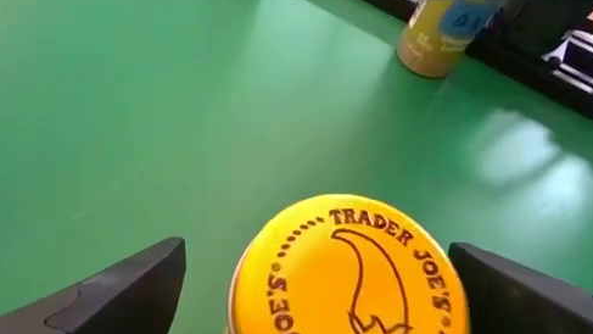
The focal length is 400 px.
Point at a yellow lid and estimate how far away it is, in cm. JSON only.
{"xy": [350, 295], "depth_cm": 7.5}
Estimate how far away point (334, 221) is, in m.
0.083
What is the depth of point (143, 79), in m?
0.233
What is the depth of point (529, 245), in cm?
22.2
